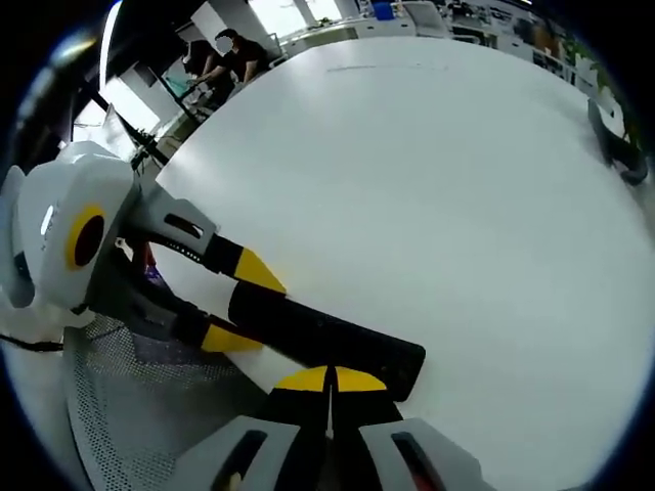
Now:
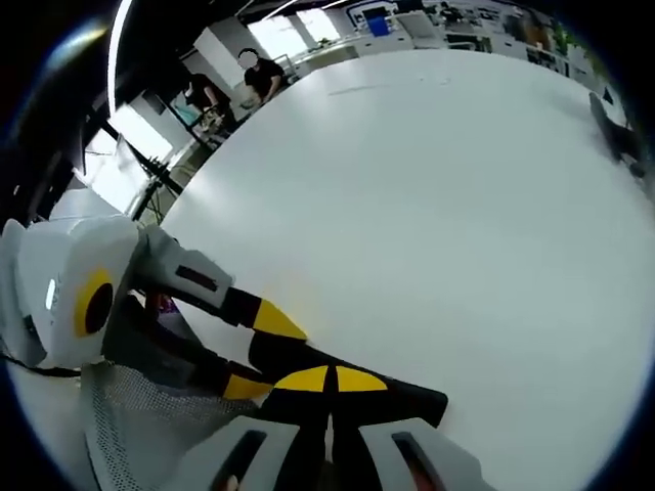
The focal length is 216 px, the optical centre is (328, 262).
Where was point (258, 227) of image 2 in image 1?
[245, 191]
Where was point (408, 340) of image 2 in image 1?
[390, 298]
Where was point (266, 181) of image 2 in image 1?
[255, 148]
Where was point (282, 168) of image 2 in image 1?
[273, 136]
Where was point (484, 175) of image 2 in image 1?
[471, 155]
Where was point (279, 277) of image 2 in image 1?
[264, 237]
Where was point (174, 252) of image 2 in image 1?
[164, 200]
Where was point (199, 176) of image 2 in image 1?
[187, 144]
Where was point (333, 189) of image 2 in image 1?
[322, 157]
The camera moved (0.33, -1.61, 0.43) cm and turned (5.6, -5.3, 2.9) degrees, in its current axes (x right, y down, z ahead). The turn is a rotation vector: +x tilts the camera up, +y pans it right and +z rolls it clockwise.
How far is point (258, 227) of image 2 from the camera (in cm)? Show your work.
Match in image 1: (245, 191)
Lens distortion: too large to triangulate
Depth by eye ≈ 26.1 cm
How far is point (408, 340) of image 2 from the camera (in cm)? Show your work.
Match in image 1: (390, 298)
Lens distortion: too large to triangulate
Depth by eye ≈ 13.0 cm
